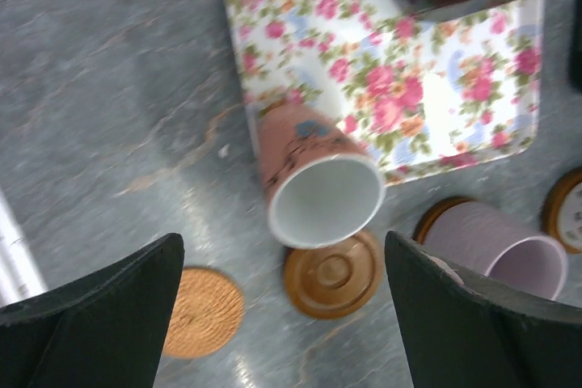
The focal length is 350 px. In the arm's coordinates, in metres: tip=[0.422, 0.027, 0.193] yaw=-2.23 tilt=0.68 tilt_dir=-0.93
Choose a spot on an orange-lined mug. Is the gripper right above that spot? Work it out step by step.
Orange-lined mug: at (322, 178)
Going straight down, the gripper lands at: (242, 171)
Error right in the image ≈ 0.053 m
Error up in the image ≈ 0.005 m
Image right, in the arm's axes = (cos(yaw), sin(yaw)) = (cos(-2.23), sin(-2.23)) = (-0.612, -0.790)
Image up, in the arm's axes = (-sin(yaw), cos(yaw)) = (0.790, -0.612)
Move = error right · image right + error up · image up = 0.053 · (-0.612, -0.790) + 0.005 · (0.790, -0.612) = (-0.028, -0.045) m
Target = tip + move = (0.422, 0.027) + (-0.028, -0.045) = (0.394, -0.018) m
Distance to move = √((-0.028)² + (-0.045)²) = 0.053 m
Lined up (within 0.02 m)? 0.053 ≥ 0.02, so no
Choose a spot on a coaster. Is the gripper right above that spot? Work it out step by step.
Coaster: at (206, 319)
Going straight down, the gripper lands at: (242, 171)
Error right in the image ≈ -0.040 m
Error up in the image ≈ -0.147 m
Image right, in the arm's axes = (cos(yaw), sin(yaw)) = (cos(-2.23), sin(-2.23)) = (-0.612, -0.790)
Image up, in the arm's axes = (-sin(yaw), cos(yaw)) = (0.790, -0.612)
Move = error right · image right + error up · image up = -0.040 · (-0.612, -0.790) + (-0.147) · (0.790, -0.612) = (-0.092, 0.122) m
Target = tip + move = (0.422, 0.027) + (-0.092, 0.122) = (0.330, 0.149) m
Distance to move = √((-0.092)² + 0.122²) = 0.153 m
Lined up (within 0.02 m)? 0.153 ≥ 0.02, so no
